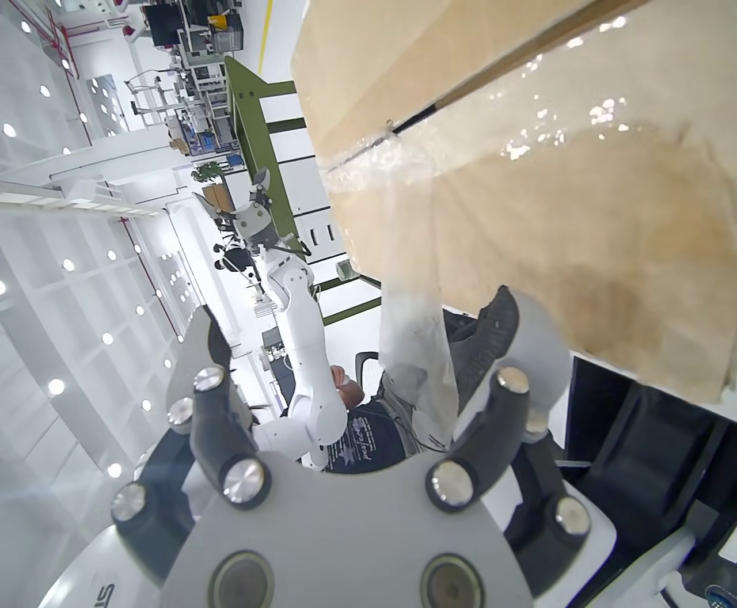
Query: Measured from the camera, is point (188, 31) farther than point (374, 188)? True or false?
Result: True
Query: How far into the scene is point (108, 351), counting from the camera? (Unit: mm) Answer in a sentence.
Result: It's about 4357 millimeters away.
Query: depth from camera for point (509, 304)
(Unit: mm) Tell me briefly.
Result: Roughly 91 millimeters from the viewpoint.
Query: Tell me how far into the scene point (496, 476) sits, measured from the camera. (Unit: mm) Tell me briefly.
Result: Close to 60 millimeters.
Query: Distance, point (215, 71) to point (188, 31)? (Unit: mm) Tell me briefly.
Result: Roughly 1235 millimeters in a straight line.
